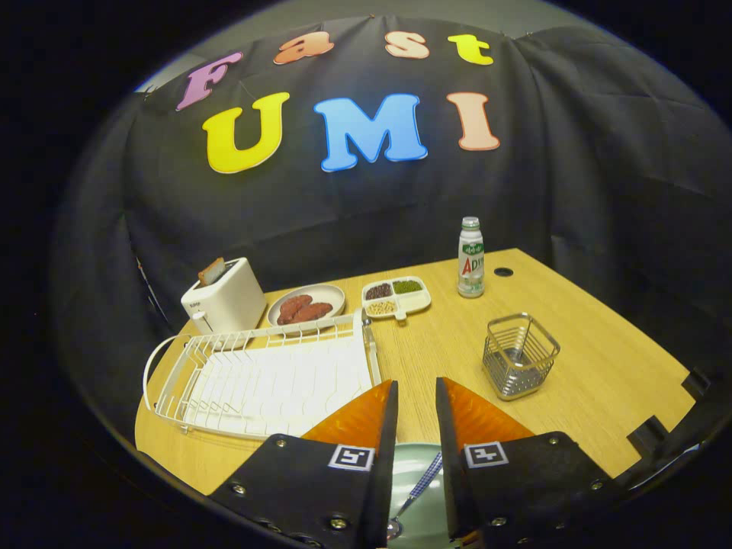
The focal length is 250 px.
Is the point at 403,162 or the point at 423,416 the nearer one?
the point at 423,416

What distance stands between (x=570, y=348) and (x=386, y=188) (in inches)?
28.23

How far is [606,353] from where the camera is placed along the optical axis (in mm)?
248

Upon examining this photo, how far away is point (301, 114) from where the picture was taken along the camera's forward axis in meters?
0.627

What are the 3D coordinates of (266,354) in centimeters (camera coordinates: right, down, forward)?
(-21.0, 18.0, 45.6)

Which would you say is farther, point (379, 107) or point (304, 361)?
point (379, 107)

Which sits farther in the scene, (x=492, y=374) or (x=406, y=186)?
(x=406, y=186)

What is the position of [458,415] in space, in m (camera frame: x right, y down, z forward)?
(0.037, 0.071, 0.087)

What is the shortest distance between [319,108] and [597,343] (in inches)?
39.72

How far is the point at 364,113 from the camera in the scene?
2.136ft

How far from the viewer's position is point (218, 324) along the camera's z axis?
1.487ft

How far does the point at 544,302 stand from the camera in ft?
1.436

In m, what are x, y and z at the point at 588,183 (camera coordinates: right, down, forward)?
(0.748, -0.394, 0.557)

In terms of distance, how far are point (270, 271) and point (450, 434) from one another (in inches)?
32.66

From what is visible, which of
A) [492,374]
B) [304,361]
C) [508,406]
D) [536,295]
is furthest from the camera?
[536,295]

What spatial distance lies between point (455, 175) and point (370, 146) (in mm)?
313

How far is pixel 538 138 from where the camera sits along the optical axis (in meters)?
0.677

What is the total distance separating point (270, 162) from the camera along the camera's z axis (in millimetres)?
682

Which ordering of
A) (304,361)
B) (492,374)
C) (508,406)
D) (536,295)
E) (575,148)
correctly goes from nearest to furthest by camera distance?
(508,406) < (492,374) < (304,361) < (536,295) < (575,148)

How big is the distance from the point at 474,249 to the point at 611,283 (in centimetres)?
63.1

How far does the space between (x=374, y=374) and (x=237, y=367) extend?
11.55 inches

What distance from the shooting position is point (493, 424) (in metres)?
0.074

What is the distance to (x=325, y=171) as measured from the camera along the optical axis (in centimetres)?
71.8
